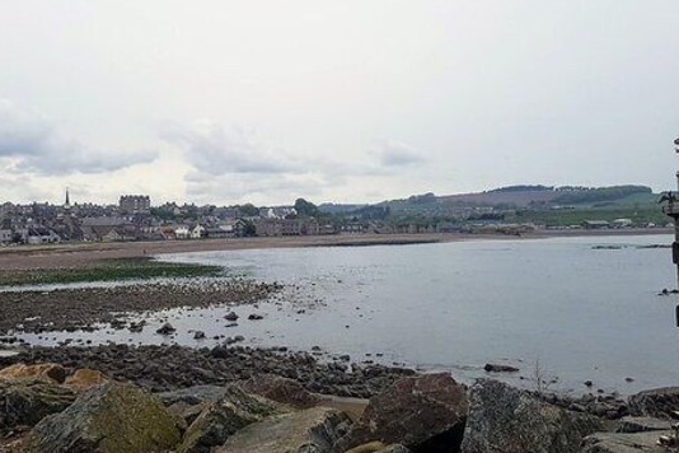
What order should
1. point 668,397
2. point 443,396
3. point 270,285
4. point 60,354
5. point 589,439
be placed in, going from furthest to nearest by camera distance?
point 270,285
point 60,354
point 668,397
point 443,396
point 589,439

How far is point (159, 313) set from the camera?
4087 cm

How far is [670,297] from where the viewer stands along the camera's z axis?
47.7 m

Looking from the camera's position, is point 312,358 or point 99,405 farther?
point 312,358

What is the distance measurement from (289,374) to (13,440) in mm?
12649

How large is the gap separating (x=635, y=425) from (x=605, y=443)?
1.82 m

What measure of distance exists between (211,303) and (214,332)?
11121 millimetres

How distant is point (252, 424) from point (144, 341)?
21.5 m

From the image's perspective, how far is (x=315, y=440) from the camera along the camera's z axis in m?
10.2

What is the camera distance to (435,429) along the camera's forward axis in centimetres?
1015

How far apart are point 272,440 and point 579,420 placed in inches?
155

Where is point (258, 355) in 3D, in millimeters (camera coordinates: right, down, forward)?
(-2883, 4597, 27496)

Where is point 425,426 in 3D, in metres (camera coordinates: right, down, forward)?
(1.11, 2.62, 10.20)

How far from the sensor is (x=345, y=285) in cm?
5885

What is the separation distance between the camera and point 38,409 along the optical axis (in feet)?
40.3

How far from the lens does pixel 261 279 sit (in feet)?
210

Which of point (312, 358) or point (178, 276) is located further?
point (178, 276)

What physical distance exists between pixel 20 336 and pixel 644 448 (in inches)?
1204

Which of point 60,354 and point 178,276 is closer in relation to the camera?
point 60,354

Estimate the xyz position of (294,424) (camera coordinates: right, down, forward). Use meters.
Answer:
(-0.64, 2.76, 10.81)

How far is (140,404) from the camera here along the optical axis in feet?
38.3

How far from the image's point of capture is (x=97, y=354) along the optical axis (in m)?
26.8

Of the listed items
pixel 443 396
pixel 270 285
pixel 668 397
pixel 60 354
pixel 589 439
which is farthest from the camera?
pixel 270 285
